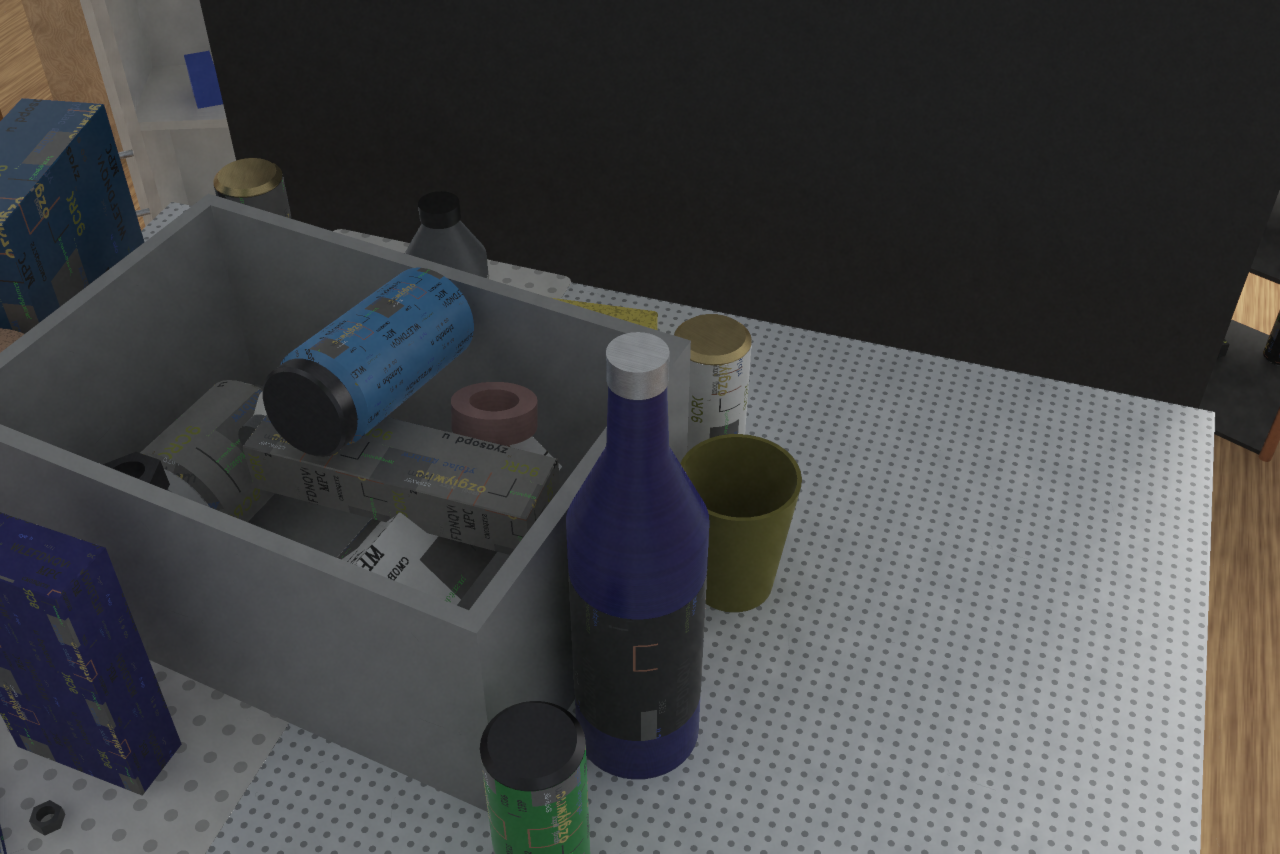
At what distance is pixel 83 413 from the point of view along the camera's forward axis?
920mm

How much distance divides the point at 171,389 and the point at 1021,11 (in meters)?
0.692

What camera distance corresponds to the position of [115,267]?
0.919 meters

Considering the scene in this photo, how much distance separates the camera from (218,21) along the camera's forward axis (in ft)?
4.221

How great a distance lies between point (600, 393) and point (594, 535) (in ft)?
0.743

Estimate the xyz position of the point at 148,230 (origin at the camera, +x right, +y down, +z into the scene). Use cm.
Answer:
(-44.7, -17.9, 124.9)

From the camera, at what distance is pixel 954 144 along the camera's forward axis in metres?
1.129

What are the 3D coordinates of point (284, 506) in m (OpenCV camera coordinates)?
(-0.256, 0.057, 0.987)

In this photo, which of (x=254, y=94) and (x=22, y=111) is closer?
(x=22, y=111)

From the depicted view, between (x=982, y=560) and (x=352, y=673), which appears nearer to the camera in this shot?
(x=352, y=673)

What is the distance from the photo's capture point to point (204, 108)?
201.9 centimetres

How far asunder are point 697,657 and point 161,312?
0.461m

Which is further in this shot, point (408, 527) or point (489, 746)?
point (408, 527)

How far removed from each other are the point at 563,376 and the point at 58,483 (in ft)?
1.044

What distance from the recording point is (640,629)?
72.9cm

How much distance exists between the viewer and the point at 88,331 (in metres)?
0.901

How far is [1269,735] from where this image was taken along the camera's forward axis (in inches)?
73.15
